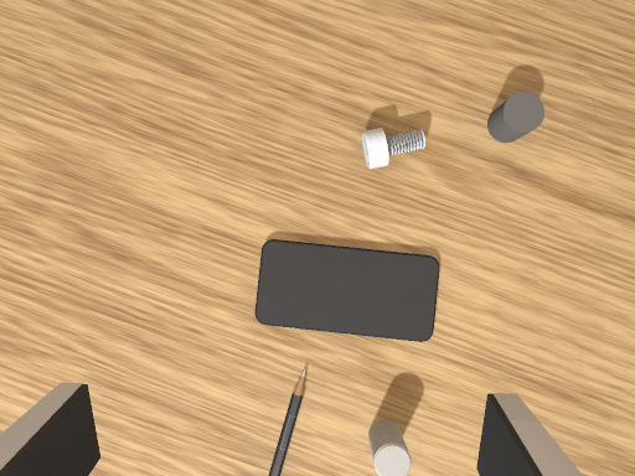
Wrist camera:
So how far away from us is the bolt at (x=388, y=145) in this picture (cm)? Looks like 31.3 cm.
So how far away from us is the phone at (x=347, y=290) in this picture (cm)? Looks like 32.4 cm.
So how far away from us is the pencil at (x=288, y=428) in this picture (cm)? Looks like 32.2 cm.
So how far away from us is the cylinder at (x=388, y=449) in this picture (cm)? Looks like 28.8 cm.
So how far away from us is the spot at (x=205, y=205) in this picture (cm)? Looks like 33.7 cm.
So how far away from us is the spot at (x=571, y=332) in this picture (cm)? Looks like 32.7 cm.
